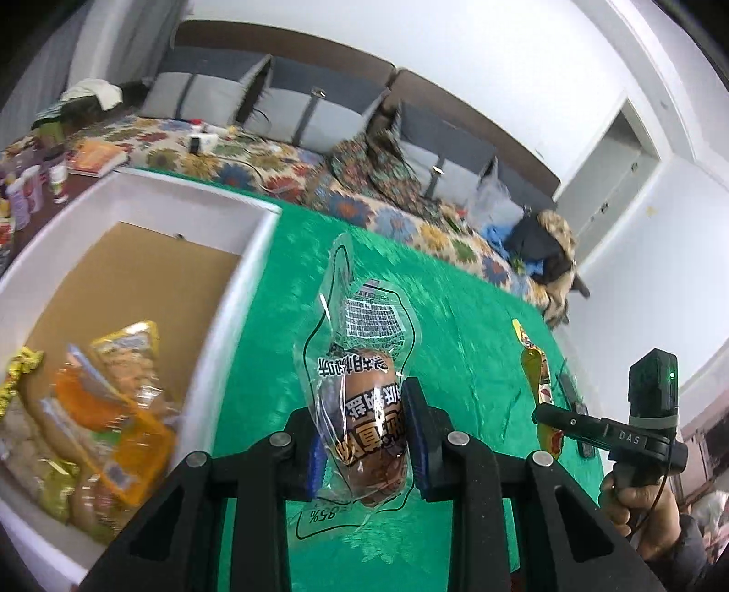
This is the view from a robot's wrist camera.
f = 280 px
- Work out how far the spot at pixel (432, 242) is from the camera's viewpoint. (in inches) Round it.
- around 40 inches
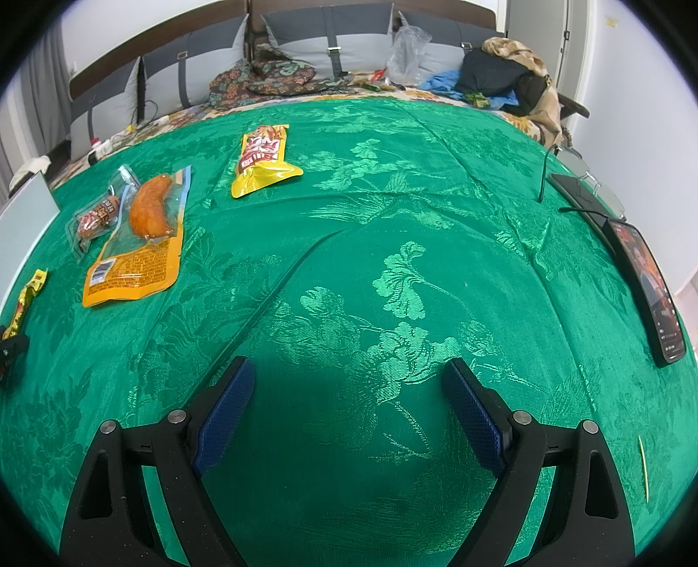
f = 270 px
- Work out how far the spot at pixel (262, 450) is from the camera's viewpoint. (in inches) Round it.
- around 4 inches
